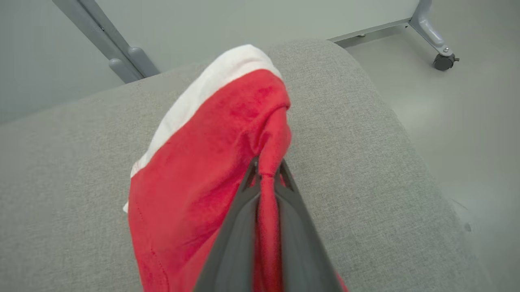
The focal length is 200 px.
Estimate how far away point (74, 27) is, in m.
0.428
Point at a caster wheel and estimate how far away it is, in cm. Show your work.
Position in the image: (445, 60)
Endpoints: (433, 62), (453, 63)
Apparent size = √((453 − 433)² + (63 − 62)²) = 20 px
True size ≈ 6.2 cm
Distance from the camera = focal length × true size / apparent size = 200 × 6.2 / 20 = 62.0 cm
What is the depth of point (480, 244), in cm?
45.9
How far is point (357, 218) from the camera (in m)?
0.161
